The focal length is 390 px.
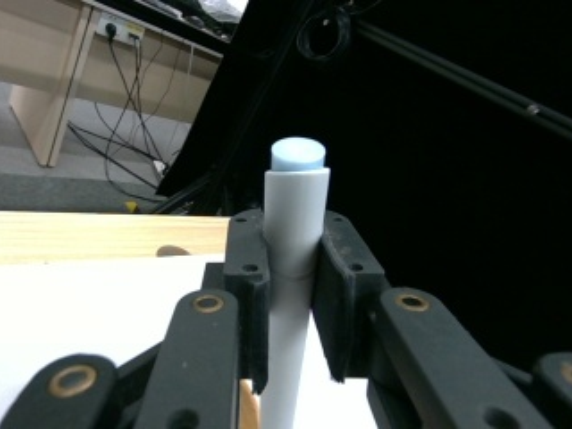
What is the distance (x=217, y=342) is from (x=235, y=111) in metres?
1.426

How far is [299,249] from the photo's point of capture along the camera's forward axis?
93 millimetres

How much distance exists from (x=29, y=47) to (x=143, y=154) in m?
0.791

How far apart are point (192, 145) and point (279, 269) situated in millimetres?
1460

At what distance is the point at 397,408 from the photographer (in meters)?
0.069

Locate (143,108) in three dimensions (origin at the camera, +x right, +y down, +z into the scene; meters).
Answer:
(-0.635, -0.475, 1.683)

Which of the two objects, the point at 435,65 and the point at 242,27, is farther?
the point at 242,27

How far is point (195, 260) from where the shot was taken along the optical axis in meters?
0.429

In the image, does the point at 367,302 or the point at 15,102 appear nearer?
the point at 367,302

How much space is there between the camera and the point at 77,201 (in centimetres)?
148.6

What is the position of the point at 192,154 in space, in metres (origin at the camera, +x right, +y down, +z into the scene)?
(-0.369, -0.235, 1.497)

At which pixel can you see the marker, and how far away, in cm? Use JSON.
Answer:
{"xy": [295, 210], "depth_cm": 8.9}

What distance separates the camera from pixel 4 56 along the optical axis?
1.247m

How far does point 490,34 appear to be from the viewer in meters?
1.006

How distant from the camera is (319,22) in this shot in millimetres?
1233

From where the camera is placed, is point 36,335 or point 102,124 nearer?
point 36,335

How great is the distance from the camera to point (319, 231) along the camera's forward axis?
0.095m

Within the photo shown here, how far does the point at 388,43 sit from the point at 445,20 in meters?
0.153
